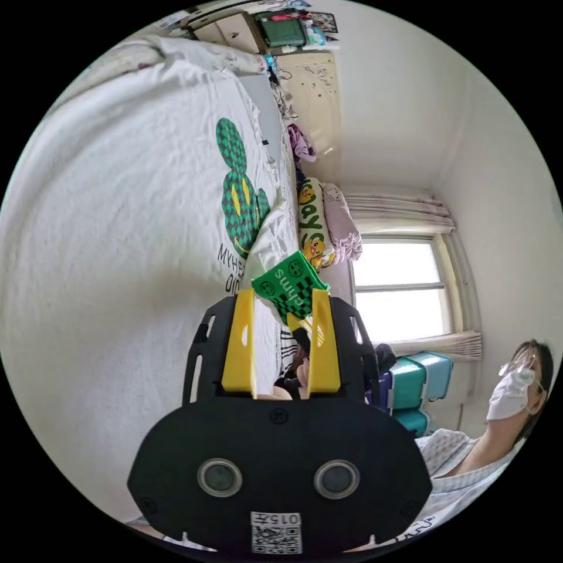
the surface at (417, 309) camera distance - 1.7 m
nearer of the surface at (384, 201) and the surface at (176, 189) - the surface at (176, 189)
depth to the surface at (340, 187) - 2.1 m
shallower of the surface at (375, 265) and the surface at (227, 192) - the surface at (227, 192)
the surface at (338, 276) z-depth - 1.8 m
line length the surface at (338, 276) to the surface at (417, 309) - 1.2 m
